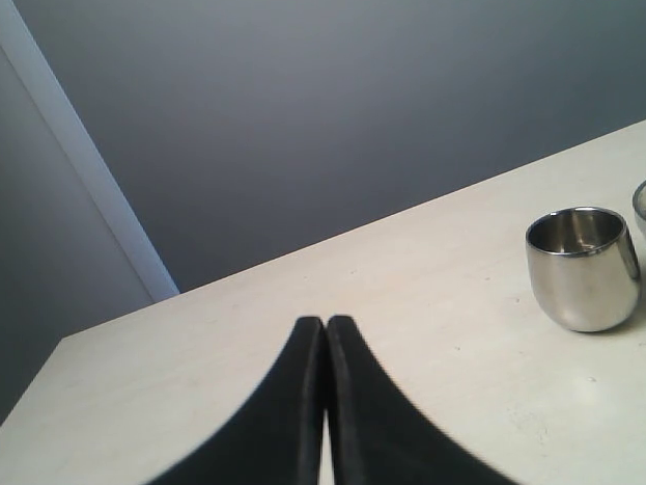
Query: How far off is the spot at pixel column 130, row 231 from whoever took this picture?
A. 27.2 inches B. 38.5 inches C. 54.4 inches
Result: B
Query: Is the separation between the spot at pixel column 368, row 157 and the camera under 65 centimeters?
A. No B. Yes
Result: A
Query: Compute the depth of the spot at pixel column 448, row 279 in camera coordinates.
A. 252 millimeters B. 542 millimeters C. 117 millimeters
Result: B
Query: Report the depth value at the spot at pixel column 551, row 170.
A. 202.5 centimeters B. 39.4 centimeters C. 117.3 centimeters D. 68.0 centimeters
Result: D
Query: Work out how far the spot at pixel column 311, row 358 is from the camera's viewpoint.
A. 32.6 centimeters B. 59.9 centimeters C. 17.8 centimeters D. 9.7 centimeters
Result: D
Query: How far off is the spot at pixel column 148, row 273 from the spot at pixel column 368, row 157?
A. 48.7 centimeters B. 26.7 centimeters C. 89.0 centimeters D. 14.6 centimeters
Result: A
